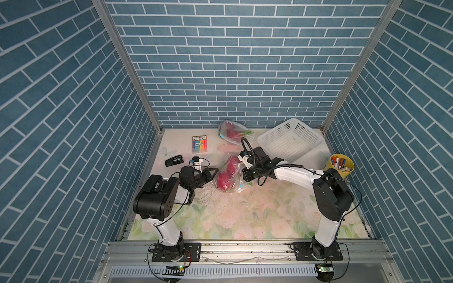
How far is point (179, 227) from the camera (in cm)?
81.6
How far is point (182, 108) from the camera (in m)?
1.13
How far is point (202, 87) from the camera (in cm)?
101.4
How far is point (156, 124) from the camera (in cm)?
120.8
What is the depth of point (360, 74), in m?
0.93
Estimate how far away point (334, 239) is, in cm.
65.8
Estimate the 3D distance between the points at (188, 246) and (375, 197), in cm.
89.9
